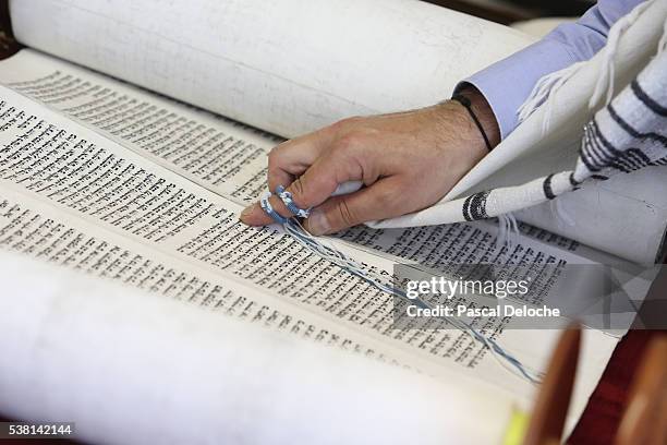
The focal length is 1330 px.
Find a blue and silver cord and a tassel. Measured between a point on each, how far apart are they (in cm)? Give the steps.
Blue and silver cord: at (379, 279), depth ≈ 91.1 cm
Tassel: at (546, 93), depth ≈ 91.8 cm
Difference across the image ≈ 17.3 cm
Depth difference = 91.8 − 91.1 = 0.7 cm
Straight-line distance = √(difference across the image² + depth difference²) = √(17.3² + 0.7²) = 17.3 cm
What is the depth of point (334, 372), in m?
0.741
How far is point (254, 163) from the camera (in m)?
1.031
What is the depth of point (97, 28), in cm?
107.2
